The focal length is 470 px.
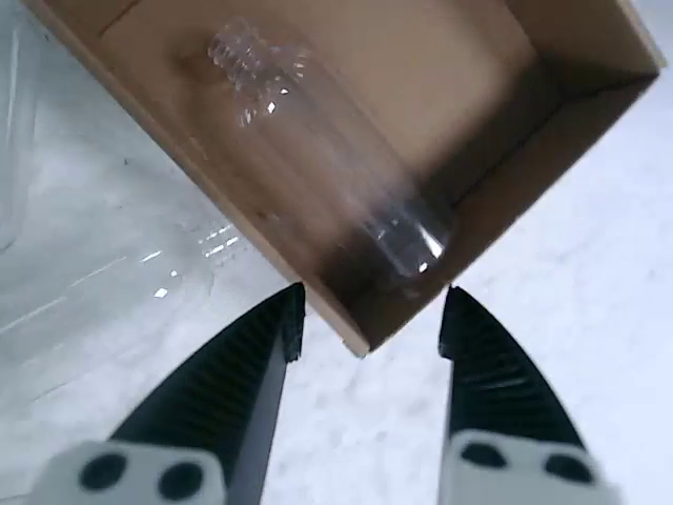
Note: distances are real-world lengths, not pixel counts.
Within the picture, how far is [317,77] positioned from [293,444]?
16.8 centimetres

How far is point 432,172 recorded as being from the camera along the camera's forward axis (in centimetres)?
21.8

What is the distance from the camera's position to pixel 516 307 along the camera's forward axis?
0.23 meters

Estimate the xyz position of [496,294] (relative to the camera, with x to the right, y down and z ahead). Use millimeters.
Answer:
(73, 20, 231)

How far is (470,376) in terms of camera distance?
9.9cm

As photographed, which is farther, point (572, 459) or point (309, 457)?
point (309, 457)

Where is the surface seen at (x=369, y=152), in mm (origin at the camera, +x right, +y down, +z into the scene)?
(10, -45, 214)

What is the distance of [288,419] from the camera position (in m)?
0.22

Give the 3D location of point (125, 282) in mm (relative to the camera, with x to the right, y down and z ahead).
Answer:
(-94, 13, 202)

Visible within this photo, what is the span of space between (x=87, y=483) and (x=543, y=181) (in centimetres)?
17.8

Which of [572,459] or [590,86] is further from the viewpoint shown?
[590,86]

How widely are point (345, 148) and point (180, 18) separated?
0.08 metres

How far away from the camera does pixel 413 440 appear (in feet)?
0.77

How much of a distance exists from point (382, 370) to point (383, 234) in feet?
0.22

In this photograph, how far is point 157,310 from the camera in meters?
0.21

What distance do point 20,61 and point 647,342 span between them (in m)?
0.31

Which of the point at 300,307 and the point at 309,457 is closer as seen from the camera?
the point at 300,307

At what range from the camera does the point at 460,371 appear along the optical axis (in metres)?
0.10

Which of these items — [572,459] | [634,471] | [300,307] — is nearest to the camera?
[572,459]

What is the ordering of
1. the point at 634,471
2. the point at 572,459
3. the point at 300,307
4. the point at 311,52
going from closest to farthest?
the point at 572,459 < the point at 300,307 < the point at 311,52 < the point at 634,471

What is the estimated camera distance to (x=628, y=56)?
0.18m

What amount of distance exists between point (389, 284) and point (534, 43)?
128 millimetres

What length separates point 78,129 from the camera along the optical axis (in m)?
0.19
